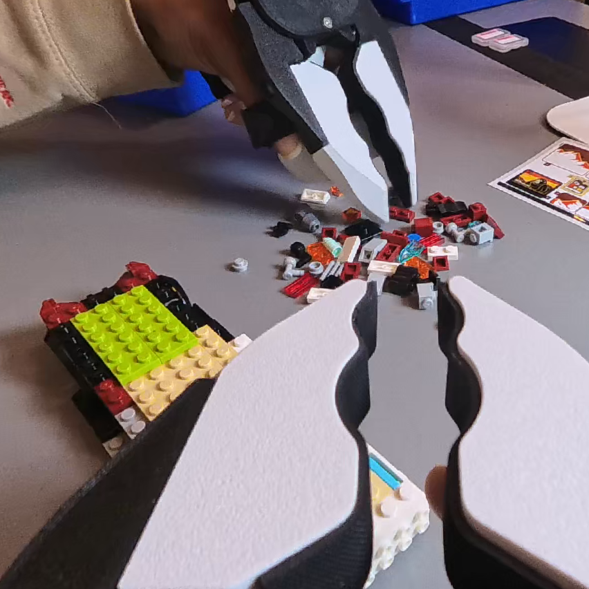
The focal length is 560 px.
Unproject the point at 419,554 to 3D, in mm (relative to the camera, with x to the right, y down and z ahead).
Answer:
(42, 85, 173)

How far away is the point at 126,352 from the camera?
23.8 centimetres

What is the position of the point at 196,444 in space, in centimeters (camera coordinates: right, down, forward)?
(-1.3, 2.2, 8.6)

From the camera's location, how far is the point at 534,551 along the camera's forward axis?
0.061 meters

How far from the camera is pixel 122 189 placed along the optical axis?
15.44 inches

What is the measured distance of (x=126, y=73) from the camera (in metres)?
0.366

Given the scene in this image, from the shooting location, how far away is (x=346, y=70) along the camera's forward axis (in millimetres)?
311

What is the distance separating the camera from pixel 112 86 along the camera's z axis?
37.6cm

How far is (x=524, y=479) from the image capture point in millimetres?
70

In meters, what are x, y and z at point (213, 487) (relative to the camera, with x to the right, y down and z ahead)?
(-0.010, 0.026, 0.078)

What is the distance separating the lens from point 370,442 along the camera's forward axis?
0.686 ft

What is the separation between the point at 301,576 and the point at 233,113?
0.308 meters

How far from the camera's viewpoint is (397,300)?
0.882ft
